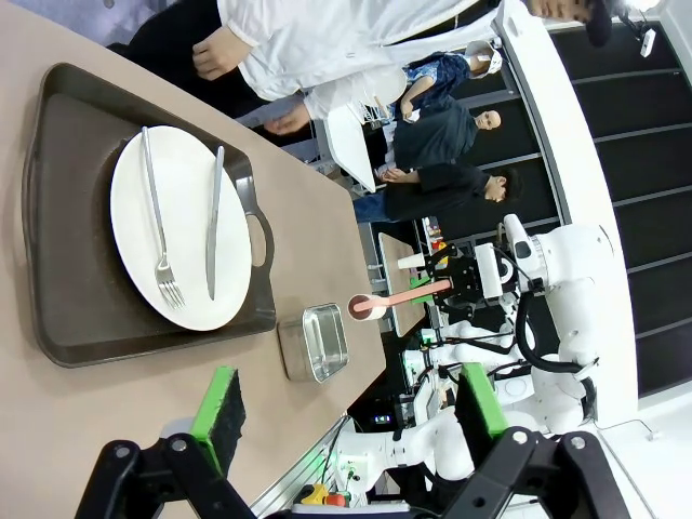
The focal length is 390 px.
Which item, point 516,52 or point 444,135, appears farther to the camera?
point 516,52

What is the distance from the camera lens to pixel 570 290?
0.55 m

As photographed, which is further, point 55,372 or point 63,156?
point 63,156

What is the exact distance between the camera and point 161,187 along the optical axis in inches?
16.47

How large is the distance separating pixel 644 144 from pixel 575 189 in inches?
35.02

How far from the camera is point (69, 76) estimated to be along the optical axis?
291mm

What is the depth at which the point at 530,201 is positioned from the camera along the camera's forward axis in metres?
3.34

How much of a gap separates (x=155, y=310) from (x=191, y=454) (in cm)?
33.2

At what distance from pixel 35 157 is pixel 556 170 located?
3629 mm

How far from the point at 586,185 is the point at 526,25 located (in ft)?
5.50

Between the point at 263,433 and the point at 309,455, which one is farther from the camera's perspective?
the point at 309,455

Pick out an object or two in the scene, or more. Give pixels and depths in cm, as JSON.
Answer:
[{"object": "plate", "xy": [177, 243], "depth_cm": 43.4}]

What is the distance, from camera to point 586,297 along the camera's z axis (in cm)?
53.9

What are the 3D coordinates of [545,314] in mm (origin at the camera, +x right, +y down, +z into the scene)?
(1858, 453, 3310)

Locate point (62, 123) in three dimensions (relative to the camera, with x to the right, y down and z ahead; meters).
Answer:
(-0.279, -0.139, 0.298)

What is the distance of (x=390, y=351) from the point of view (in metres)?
2.07

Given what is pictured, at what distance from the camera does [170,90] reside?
0.48 m

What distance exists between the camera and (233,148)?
56.4 cm
